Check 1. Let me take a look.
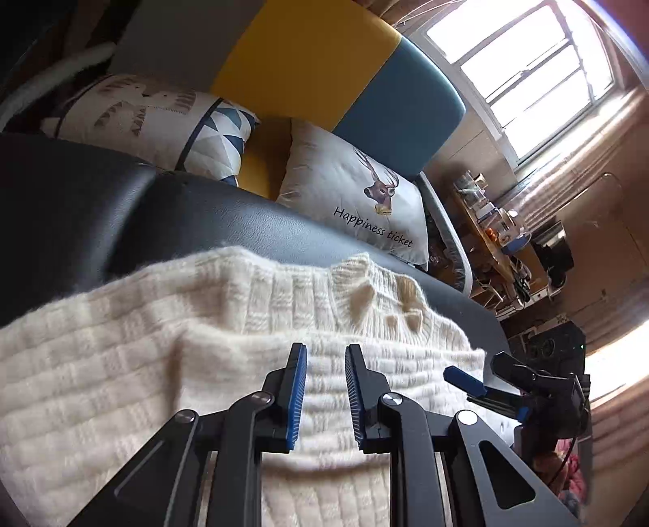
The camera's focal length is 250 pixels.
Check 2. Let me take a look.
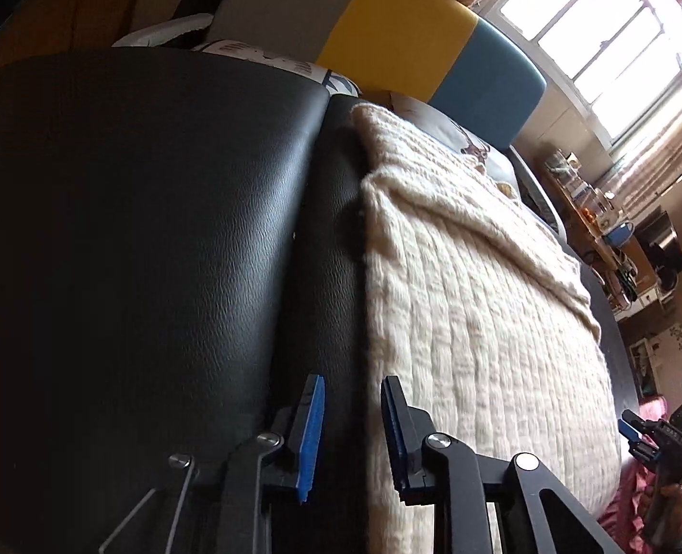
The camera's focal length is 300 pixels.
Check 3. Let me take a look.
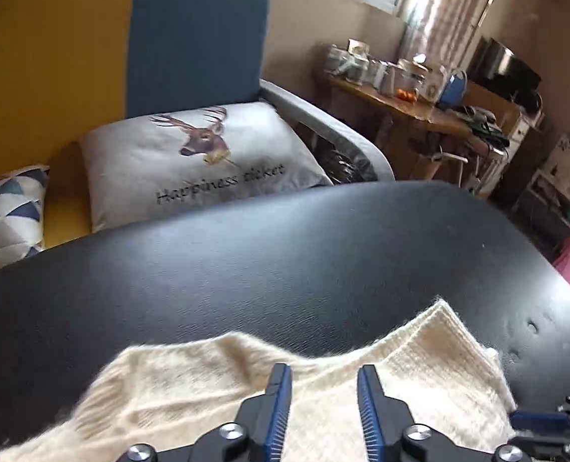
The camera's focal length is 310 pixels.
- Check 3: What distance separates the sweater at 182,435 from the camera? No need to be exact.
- about 15 centimeters
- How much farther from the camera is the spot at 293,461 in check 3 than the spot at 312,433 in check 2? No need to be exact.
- 5 centimeters
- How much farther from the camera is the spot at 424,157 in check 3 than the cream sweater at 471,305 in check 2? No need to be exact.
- 86 centimeters
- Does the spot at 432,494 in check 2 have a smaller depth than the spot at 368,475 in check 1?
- yep
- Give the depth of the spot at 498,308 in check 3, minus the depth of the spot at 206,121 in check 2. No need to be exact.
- 8 centimeters
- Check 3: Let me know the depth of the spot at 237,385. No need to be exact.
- about 18 centimeters
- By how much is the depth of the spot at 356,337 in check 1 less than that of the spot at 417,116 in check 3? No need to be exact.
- 70 centimeters
